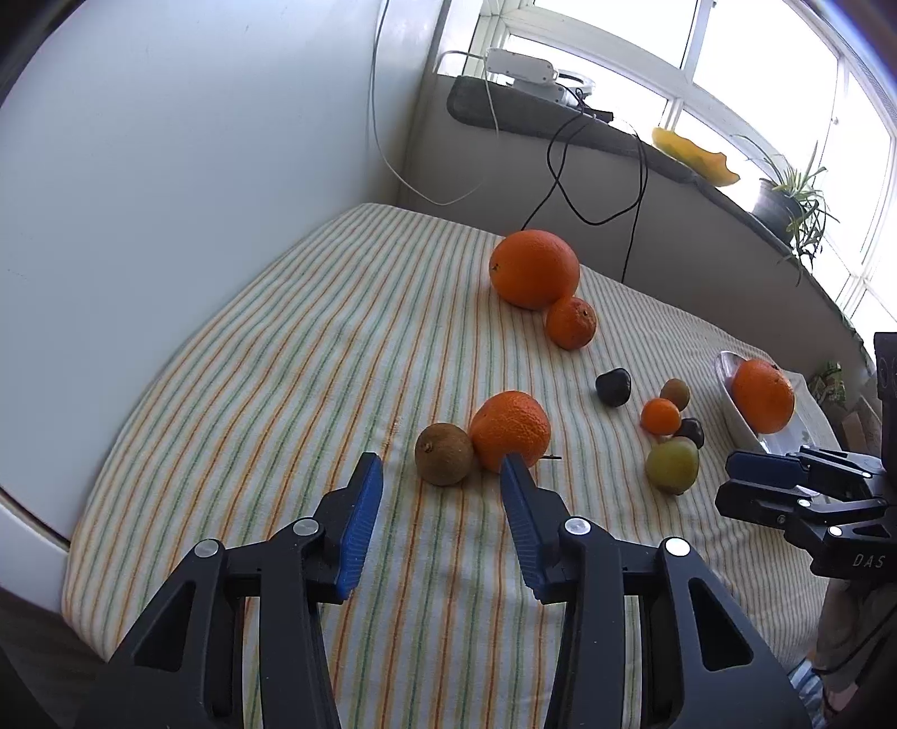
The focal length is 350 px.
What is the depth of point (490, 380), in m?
0.220
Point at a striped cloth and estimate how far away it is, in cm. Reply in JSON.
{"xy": [314, 348], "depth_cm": 20.6}
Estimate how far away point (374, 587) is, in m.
0.115
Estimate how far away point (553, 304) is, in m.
0.263
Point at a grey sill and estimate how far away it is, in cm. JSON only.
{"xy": [560, 118], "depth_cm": 40.0}
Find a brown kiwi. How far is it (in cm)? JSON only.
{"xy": [444, 453], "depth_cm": 14.4}
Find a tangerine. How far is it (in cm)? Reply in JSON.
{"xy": [509, 429], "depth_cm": 15.1}
